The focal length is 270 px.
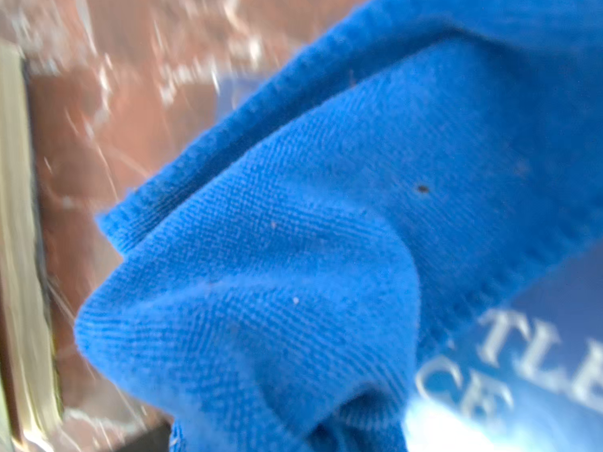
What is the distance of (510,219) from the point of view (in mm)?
67

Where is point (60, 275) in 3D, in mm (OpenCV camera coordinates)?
(-136, 26, 143)

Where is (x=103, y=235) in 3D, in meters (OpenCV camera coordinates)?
(-0.099, 0.005, 0.127)

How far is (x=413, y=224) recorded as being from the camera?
0.230 ft

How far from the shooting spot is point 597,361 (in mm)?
68

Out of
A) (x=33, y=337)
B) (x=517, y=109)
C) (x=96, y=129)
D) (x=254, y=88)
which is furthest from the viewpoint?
(x=33, y=337)

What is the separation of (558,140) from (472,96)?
19 mm

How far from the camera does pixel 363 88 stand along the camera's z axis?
0.067 metres

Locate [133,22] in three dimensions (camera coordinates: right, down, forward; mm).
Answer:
(-67, -75, 101)

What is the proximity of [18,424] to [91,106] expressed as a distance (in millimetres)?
173

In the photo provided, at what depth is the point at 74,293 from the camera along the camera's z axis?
14.2 centimetres

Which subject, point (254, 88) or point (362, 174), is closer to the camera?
point (362, 174)

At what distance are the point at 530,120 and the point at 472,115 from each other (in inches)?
0.45

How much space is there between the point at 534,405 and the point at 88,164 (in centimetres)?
18.2

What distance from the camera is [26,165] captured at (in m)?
0.128

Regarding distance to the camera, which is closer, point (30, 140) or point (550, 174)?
point (550, 174)

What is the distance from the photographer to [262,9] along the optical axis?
0.282 feet

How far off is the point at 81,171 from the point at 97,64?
0.047m

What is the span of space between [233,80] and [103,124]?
0.069 meters

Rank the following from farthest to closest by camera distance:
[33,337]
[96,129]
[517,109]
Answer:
[33,337]
[96,129]
[517,109]

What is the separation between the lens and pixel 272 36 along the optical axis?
0.087 metres

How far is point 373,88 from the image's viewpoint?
0.066m

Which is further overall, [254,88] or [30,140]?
[30,140]
